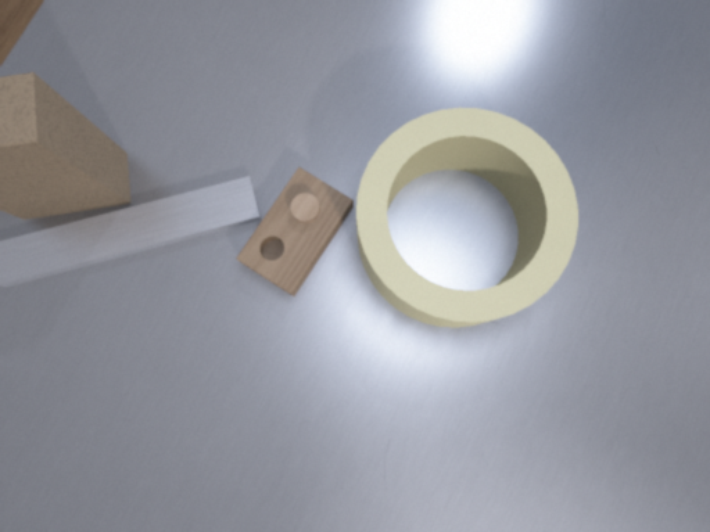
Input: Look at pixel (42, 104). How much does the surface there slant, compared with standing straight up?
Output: 1°
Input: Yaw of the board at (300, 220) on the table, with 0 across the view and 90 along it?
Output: 57°
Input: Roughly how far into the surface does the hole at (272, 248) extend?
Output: 1 cm
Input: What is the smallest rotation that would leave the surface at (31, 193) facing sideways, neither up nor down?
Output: 0°
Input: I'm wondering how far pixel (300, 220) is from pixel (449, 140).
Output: 9 cm
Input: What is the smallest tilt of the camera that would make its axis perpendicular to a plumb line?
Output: 80°
